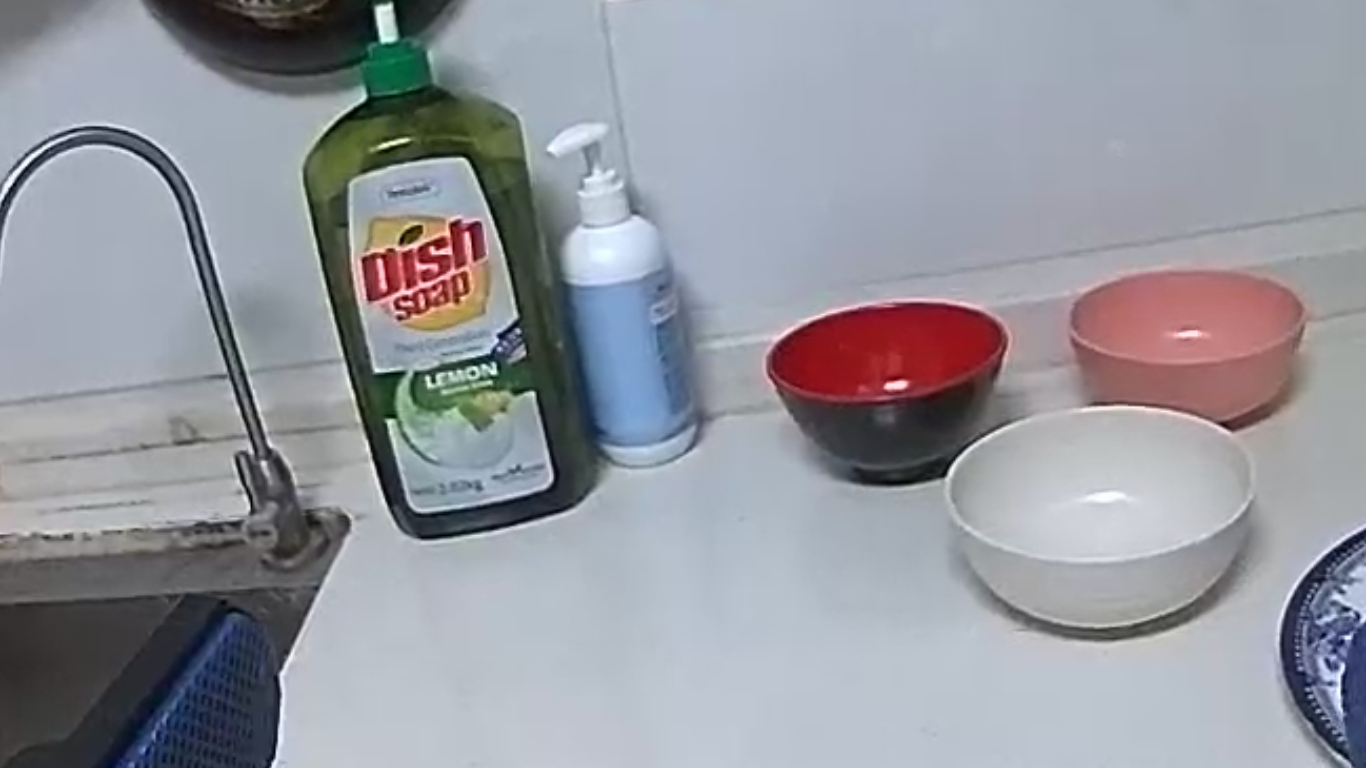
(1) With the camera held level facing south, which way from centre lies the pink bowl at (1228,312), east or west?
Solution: west
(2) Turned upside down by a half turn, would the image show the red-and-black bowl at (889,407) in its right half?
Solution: no
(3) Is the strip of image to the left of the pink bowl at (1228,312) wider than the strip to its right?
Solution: yes
